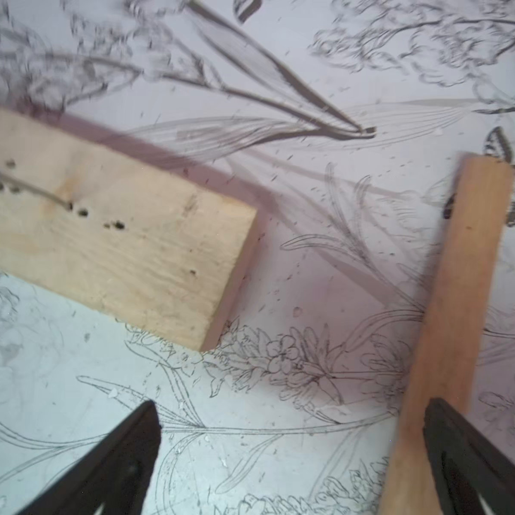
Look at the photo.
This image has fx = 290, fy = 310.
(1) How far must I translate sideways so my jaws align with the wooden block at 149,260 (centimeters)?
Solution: 7.9 cm to the left
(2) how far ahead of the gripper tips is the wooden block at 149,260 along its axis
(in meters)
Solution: 0.076 m
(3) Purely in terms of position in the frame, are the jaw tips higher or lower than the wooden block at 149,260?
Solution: lower
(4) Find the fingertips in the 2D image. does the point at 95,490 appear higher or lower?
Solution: lower
